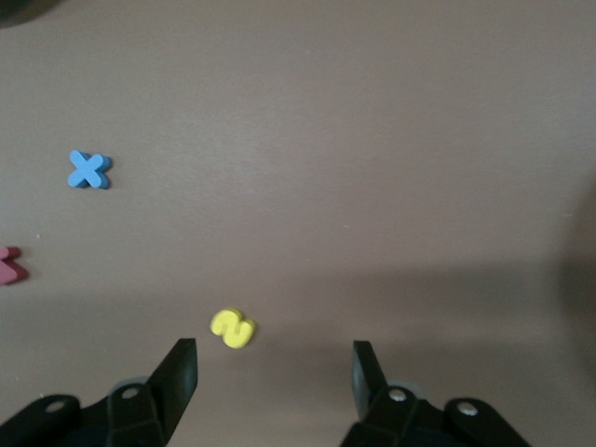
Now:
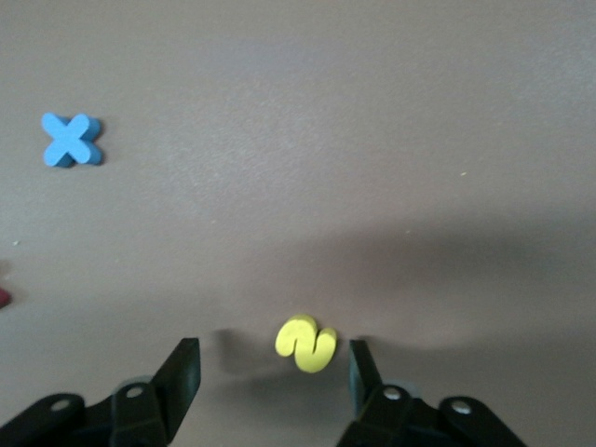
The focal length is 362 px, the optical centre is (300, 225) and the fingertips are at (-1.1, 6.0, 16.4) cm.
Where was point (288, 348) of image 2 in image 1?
[219, 330]
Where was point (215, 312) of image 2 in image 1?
[174, 300]
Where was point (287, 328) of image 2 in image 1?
[219, 316]
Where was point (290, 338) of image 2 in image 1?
[221, 323]
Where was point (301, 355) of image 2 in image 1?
[228, 335]
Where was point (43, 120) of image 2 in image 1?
[71, 155]
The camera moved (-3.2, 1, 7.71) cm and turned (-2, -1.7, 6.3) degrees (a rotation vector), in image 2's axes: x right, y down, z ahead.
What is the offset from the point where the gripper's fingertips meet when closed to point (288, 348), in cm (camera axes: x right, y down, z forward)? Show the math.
In image 1: (219, 330)
Lens distortion: small
With the camera's turn undone = (219, 330) rotated by (2, 1.7, -6.3) degrees = (242, 323)
Parallax in x = 242 − 288 = -46 px
Pixels from centre = 242 − 300 = -58 px
Depth = (focal length × move right − pixels from centre × move ahead) / parallax = (362 × (-3.2) − (-58) × 7.71) / (-46) = (-1158.4 − (-447.18)) / (-46) = -711.22 / (-46) = 15.5 cm
Right of the camera = (x − centre x) × depth / focal length = (288 − 300) × 15.5 / 362 = -0.5 cm
Down from the camera = (y − centre y) × depth / focal length = (348 − 225) × 15.5 / 362 = 5.3 cm
From the fingertips = (right, down, depth) − fingertips = (-0.5, 5.3, 15.5) − (-1.1, 6.0, 16.4) = (0.6, -0.7, -0.9) cm
If I closed now, would that point be between the fingertips? yes
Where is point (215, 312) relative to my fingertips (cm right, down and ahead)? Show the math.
In image 1: (174, 300)
Lens distortion: small
With the camera's turn undone = (174, 300) rotated by (2, 1.7, -6.3) degrees = (195, 299)
Parallax in x = 195 − 215 = -20 px
Pixels from centre = 195 − 300 = -105 px
Depth = (focal length × move right − pixels from centre × move ahead) / parallax = (362 × (-3.2) − (-105) × 7.71) / (-20) = (-1158.4 − (-809.55)) / (-20) = -348.85 / (-20) = 17.4 cm
Right of the camera = (x − centre x) × depth / focal length = (215 − 300) × 17.4 / 362 = -4.1 cm
Down from the camera = (y − centre y) × depth / focal length = (312 − 225) × 17.4 / 362 = 4.2 cm
From the fingertips = (right, down, depth) − fingertips = (-4.1, 4.2, 17.4) − (-1.1, 6.0, 16.4) = (-3.0, -1.8, 1.0) cm
If I closed now, would that point be between the fingertips? maybe
